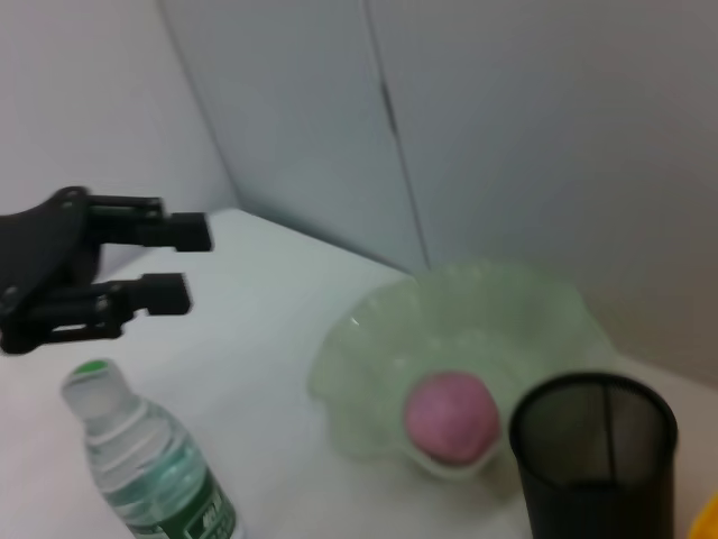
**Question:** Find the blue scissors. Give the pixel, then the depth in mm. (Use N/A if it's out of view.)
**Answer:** N/A

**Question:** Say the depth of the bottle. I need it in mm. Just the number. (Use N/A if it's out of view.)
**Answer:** 393

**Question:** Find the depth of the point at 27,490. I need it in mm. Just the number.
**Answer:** 575

